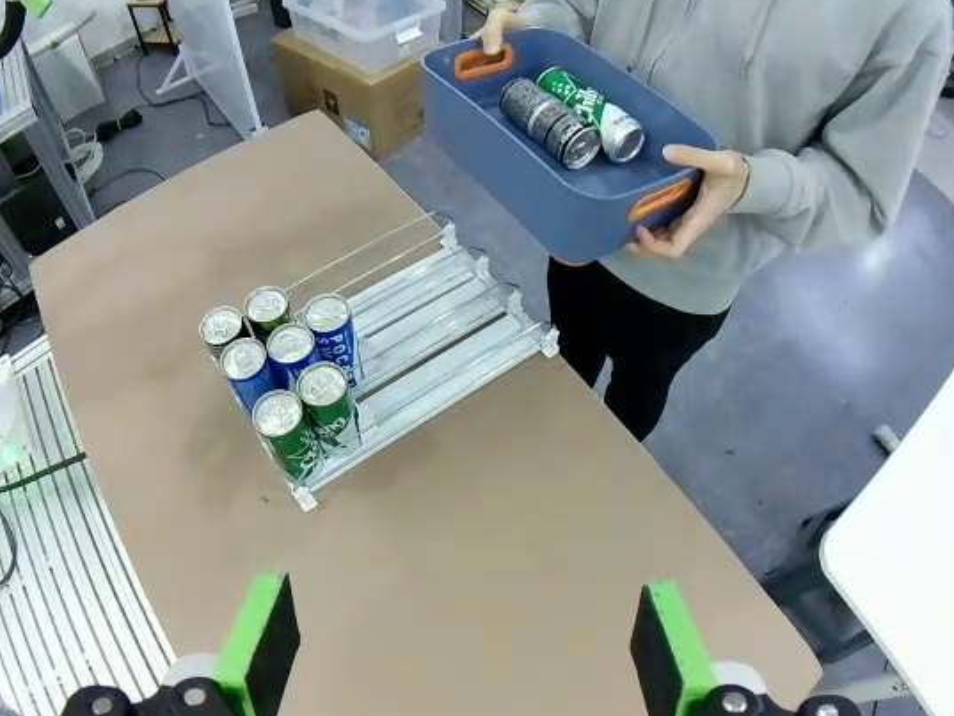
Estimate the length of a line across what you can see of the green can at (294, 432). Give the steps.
True size ≈ 4.9 cm
Edges: (267, 446), (310, 424)
Size in the image = √((310 - 267)² + (446 - 424)²) = 48 px
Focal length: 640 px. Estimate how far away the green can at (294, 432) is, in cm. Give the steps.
Distance from the camera = focal length × true size / size in the image = 640 × 4.9 / 48 = 65.3 cm
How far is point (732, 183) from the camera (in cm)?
52.5
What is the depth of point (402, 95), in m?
2.052
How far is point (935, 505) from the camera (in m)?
0.718
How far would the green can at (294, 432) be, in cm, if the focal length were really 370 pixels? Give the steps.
Distance from the camera = focal length × true size / size in the image = 370 × 4.9 / 48 = 37.8 cm
